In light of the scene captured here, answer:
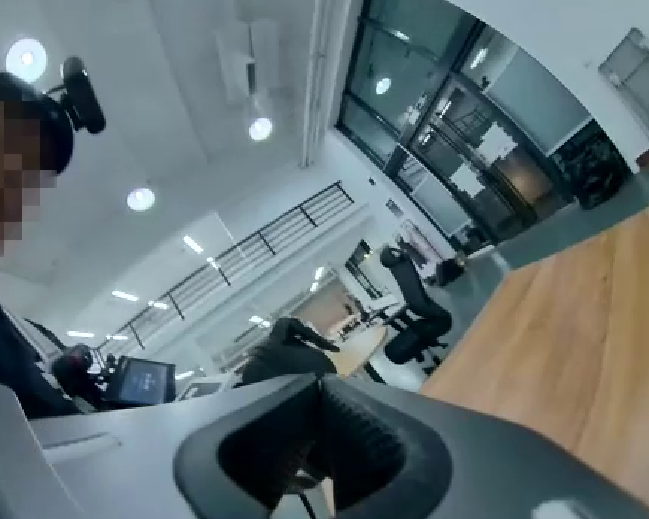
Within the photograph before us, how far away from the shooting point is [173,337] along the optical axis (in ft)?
13.026

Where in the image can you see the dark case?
(282, 349)

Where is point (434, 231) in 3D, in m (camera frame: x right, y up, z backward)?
(2.201, 0.558, -4.221)

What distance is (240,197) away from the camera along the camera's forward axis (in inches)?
214.94

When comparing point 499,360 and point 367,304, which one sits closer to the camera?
point 499,360

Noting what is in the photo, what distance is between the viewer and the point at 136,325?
166.47 inches

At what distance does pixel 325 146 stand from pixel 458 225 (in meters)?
3.539

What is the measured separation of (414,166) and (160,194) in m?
5.411

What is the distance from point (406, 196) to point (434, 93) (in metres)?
2.091

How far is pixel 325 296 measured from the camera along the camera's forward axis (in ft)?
21.856

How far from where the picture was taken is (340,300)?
663.6cm

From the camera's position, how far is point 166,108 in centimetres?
312.3

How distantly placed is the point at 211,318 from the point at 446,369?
4669 mm

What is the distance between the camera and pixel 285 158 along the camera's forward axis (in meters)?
5.793

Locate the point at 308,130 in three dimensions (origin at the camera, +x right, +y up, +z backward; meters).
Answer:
(-0.364, 2.897, -4.663)

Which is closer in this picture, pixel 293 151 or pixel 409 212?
pixel 409 212

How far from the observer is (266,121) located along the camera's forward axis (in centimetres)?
399.6
